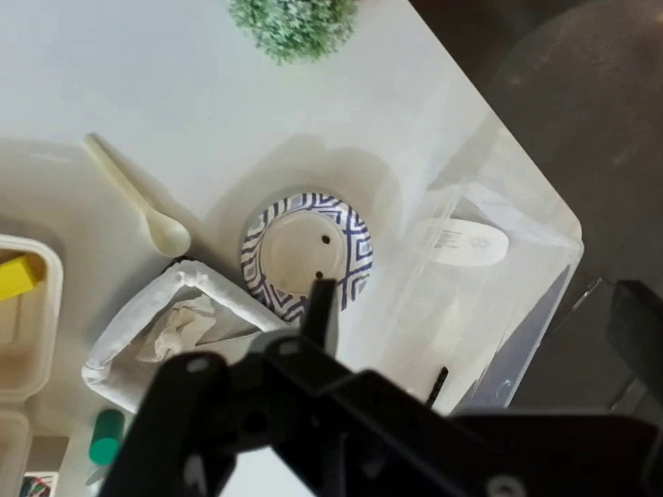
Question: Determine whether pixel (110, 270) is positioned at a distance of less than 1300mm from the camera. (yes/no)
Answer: Yes.

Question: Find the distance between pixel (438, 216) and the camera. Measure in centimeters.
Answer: About 64.1cm.

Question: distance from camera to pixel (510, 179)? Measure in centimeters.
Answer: About 67.2cm.

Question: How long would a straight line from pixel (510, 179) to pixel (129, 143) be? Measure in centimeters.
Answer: About 46.8cm.

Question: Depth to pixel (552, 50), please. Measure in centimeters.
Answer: About 153.9cm.

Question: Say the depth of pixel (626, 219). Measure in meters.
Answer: About 1.763m.

